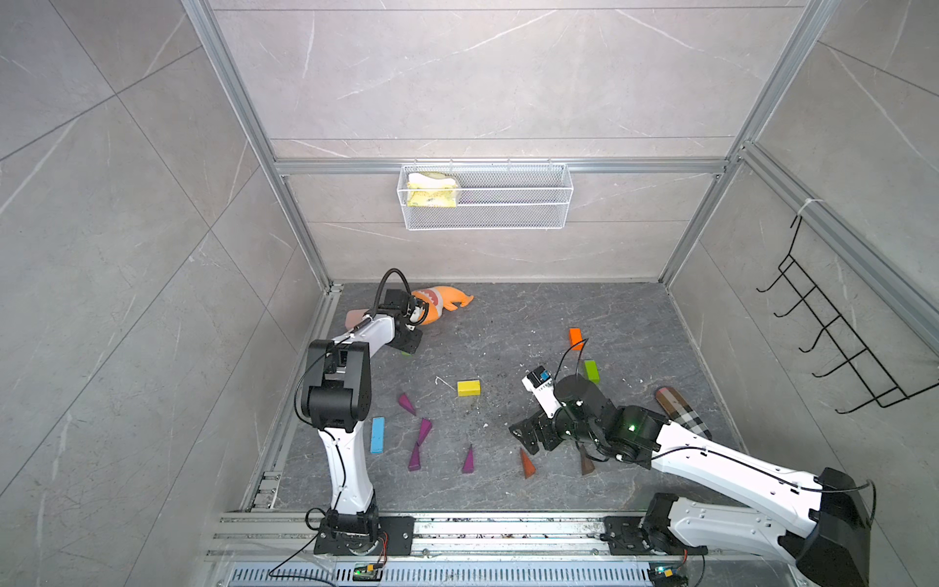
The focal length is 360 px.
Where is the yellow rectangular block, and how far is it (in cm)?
(473, 388), 95.1 cm
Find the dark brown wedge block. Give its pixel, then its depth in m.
(588, 465), 0.820 m
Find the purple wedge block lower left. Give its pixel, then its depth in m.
(414, 464), 0.827 m
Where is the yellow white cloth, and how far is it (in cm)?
(425, 189), 88.4 cm
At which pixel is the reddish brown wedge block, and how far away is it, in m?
(529, 468), 0.824 m
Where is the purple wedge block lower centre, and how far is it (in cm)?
(469, 463), 83.2 cm
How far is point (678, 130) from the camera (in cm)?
88.6
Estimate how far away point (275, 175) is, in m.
0.935
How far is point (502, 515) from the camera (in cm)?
78.0
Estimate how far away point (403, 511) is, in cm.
78.6
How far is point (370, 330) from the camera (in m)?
0.664
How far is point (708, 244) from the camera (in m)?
1.069
